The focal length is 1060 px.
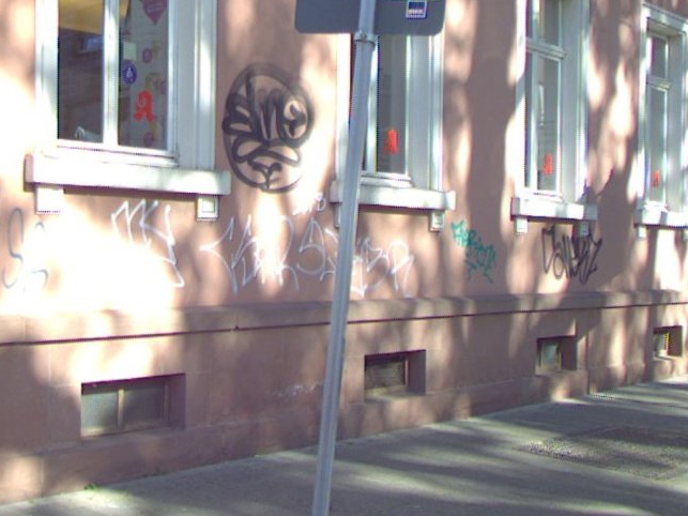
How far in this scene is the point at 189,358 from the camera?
19.7 feet

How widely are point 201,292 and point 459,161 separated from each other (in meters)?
3.04

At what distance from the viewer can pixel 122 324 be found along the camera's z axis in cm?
551

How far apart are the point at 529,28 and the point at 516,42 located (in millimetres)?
231

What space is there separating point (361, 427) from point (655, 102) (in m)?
6.09

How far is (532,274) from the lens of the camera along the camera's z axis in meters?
9.46

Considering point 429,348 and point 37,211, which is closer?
point 37,211

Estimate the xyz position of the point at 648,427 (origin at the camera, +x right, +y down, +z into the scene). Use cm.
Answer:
(210, 117, 830)

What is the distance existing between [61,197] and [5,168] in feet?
1.18

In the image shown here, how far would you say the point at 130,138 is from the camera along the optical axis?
21.7 feet

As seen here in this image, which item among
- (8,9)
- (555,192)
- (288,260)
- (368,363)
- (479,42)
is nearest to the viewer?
(8,9)

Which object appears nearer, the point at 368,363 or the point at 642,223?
the point at 368,363

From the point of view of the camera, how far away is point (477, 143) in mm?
8718

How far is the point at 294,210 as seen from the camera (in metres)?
6.83

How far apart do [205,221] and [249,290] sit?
550mm

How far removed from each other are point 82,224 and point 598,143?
628 centimetres

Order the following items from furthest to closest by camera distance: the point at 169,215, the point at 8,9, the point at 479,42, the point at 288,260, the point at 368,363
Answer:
the point at 479,42, the point at 368,363, the point at 288,260, the point at 169,215, the point at 8,9

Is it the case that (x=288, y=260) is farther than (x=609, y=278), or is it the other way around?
(x=609, y=278)

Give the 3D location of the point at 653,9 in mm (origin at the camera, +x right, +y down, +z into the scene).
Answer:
(2914, -2345, 11399)

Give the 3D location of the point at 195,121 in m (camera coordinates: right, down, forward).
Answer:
(-0.87, -0.77, 6.17)

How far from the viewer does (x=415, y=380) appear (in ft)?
26.6

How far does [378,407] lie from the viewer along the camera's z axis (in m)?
7.46

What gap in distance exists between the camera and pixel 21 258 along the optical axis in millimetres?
5075
